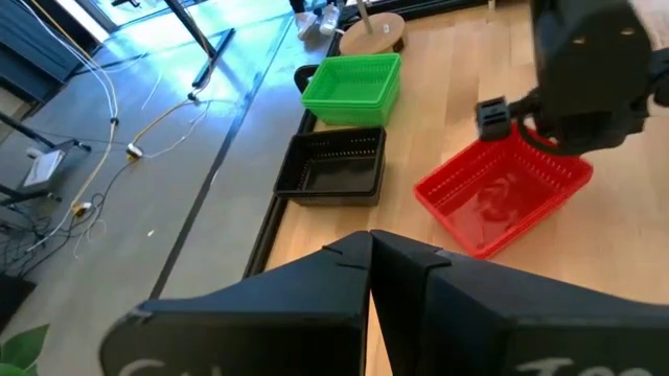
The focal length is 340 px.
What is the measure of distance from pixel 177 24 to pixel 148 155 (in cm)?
221.1

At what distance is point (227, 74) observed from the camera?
9.163 feet

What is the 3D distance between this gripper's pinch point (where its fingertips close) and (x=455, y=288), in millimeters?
53

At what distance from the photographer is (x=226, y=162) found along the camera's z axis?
83.39 inches

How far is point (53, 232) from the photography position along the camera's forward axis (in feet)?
7.923

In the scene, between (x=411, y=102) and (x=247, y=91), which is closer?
(x=411, y=102)

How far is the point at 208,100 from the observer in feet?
8.713

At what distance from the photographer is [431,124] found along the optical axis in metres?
0.554

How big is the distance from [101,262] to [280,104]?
1.469 m

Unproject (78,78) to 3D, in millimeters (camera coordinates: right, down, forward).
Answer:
(-3171, -1380, 4115)

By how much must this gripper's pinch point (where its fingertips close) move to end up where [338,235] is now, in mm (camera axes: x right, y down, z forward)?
(-9, 46, 388)

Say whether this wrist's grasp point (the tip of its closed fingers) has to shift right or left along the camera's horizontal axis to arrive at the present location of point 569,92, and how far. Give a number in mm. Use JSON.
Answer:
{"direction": "right", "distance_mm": 159}

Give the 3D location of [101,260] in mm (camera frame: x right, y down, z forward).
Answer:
(-1432, 423, 2043)

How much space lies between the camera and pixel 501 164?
449mm

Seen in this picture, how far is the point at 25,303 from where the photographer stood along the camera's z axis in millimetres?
2088

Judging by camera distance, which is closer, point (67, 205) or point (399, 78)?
point (399, 78)

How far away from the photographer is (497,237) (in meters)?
0.399

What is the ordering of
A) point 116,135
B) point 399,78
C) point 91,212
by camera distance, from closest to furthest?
point 399,78
point 91,212
point 116,135

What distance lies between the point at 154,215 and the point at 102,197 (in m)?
0.662

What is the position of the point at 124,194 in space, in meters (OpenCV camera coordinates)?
(-1.475, 0.025, 2.337)

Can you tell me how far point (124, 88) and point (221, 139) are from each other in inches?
75.89

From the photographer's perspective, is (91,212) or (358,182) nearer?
(358,182)

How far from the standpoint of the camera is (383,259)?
92 mm

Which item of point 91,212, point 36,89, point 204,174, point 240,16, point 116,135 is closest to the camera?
point 204,174

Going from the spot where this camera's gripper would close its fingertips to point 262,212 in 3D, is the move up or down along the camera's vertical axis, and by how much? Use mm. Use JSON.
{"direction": "down", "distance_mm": 92}

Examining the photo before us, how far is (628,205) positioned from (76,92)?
4.978 meters

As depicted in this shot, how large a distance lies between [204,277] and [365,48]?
4.623 feet
